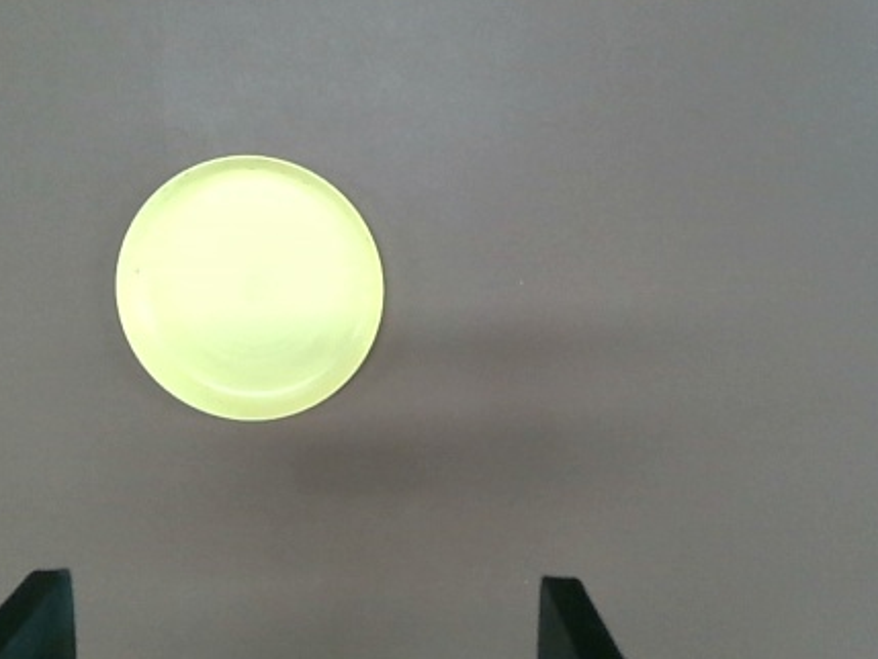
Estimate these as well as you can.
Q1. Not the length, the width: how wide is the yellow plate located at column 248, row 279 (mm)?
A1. I'd put it at 186 millimeters.

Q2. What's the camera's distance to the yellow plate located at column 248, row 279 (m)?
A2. Roughly 0.564 meters.

